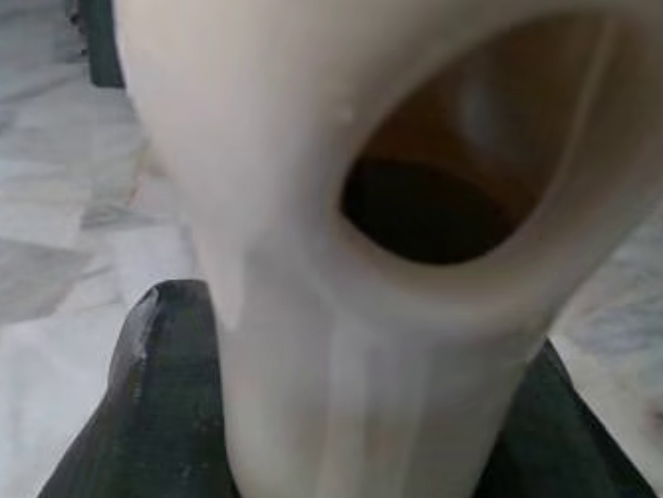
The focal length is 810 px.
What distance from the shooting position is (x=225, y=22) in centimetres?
5.0

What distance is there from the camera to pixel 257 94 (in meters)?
0.051

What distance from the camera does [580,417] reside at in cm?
7.6

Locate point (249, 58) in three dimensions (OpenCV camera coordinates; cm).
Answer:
(-0.5, -1.2, 5.0)

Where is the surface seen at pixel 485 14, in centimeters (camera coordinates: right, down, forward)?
(0.9, -1.4, 4.9)

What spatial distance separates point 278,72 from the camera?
0.050m

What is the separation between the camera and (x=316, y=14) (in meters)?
0.048

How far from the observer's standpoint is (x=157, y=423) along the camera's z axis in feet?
0.214

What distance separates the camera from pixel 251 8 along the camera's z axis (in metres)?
0.049

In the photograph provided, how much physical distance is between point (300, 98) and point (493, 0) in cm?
1.3

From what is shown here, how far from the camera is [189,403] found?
0.068m

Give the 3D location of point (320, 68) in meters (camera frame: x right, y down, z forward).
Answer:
(-0.001, -0.011, 0.050)

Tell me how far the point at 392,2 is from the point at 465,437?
0.101ft

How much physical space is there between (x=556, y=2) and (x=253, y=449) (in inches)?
1.44

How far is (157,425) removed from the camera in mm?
65
